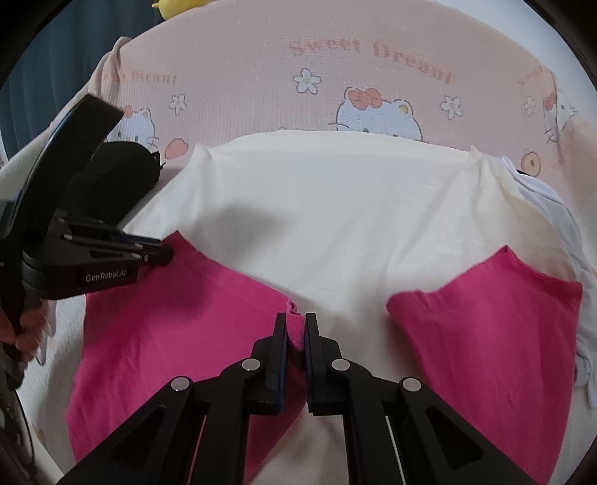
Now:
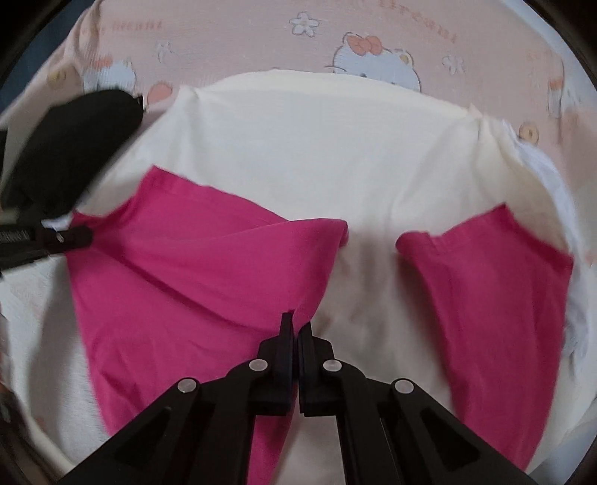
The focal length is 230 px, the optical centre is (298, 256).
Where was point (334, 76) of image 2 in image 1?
[338, 134]
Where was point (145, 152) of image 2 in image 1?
[160, 210]
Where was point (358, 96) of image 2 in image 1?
[360, 153]
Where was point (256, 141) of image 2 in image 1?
[260, 205]
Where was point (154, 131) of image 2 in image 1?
[169, 189]
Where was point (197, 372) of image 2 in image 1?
hidden
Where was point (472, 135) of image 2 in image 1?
[474, 178]
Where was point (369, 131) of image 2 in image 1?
[369, 190]
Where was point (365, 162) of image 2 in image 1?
[364, 223]
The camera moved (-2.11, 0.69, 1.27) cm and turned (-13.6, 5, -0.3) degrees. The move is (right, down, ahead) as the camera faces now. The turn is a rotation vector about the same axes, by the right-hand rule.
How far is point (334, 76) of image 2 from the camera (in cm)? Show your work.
Same point in image 1: (338, 134)
Lens distortion: too large to triangulate
Estimated depth ≈ 32.8 cm
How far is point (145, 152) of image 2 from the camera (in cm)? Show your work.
Same point in image 1: (160, 210)
Lens distortion: too large to triangulate
Estimated depth ≈ 23.2 cm
